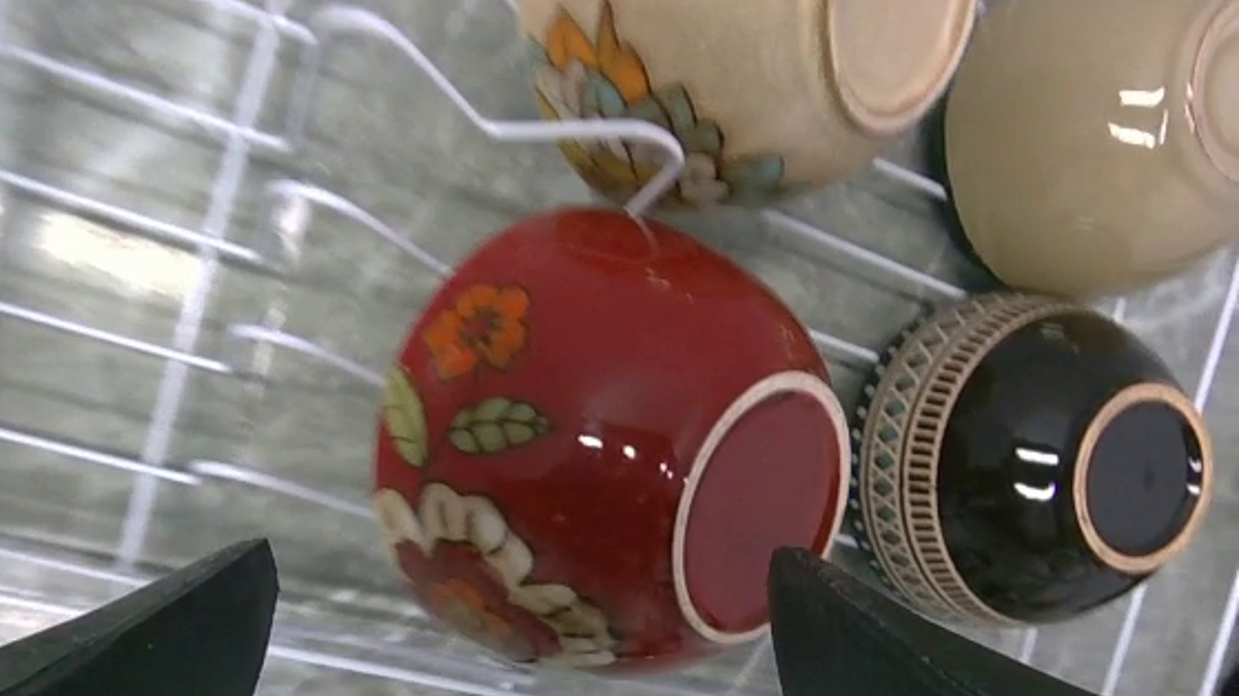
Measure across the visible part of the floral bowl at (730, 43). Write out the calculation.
Physical size ~ 9.5 cm
Opposite edges: (541, 68), (954, 68)
Size in pixels = 954 - 541 = 413 px
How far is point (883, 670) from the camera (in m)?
0.098
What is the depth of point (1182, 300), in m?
0.347
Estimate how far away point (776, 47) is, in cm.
17.2
